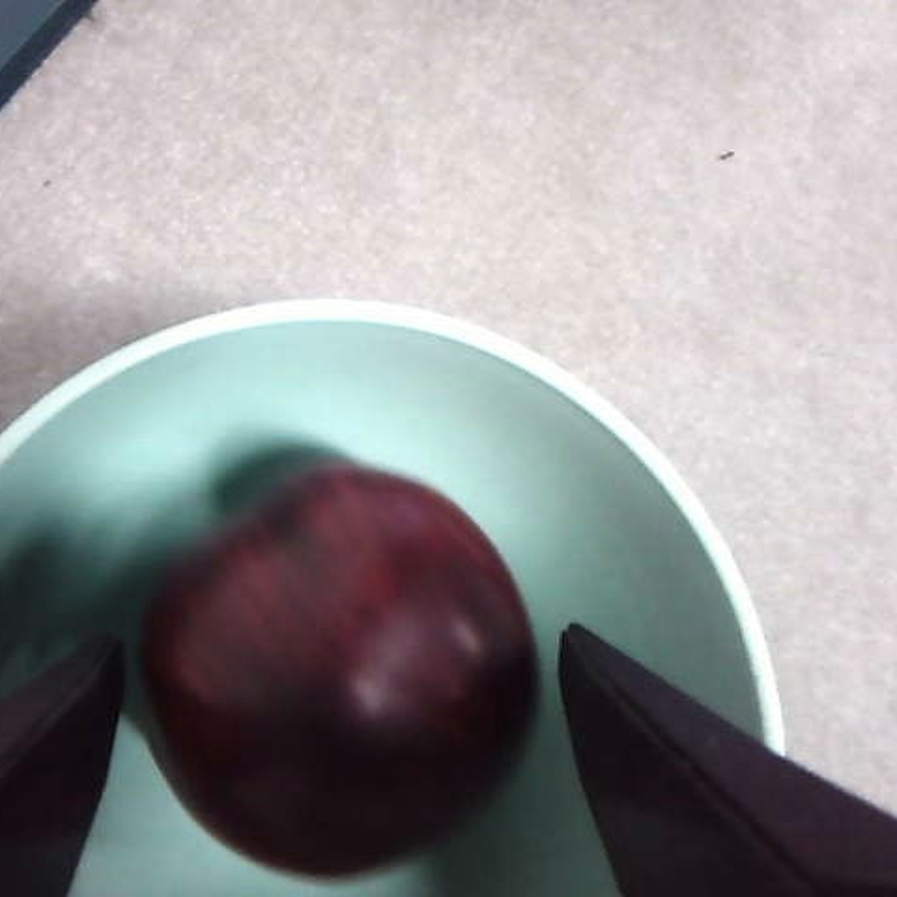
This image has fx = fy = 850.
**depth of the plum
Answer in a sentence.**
The camera is separated from the plum by 103 millimeters.

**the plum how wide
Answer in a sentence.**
Side to side, the width of the plum is about 54 millimeters.

